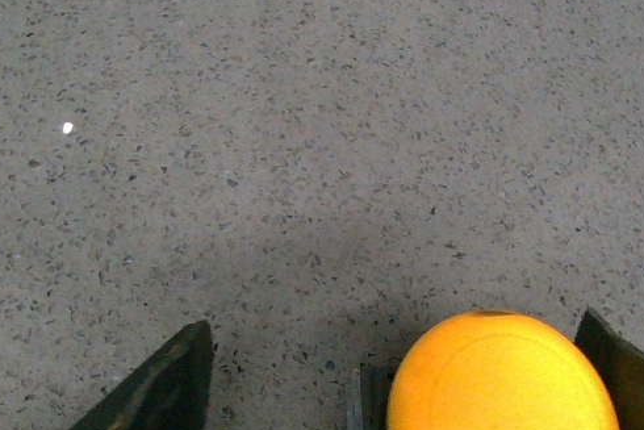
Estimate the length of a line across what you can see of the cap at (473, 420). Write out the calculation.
True span ≈ 3.6 cm
Opposite edges: (387, 420), (617, 420)
Apparent span = 617 − 387 = 230 px
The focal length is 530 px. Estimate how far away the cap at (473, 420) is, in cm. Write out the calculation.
Depth = focal length × true span ÷ apparent span = 530 × 3.6 ÷ 230 = 8.3 cm
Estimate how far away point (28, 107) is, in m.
0.172
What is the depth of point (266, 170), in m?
0.175
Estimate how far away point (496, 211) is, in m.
0.182
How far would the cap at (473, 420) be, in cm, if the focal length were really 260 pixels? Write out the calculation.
Depth = focal length × true span ÷ apparent span = 260 × 3.6 ÷ 230 = 4.1 cm
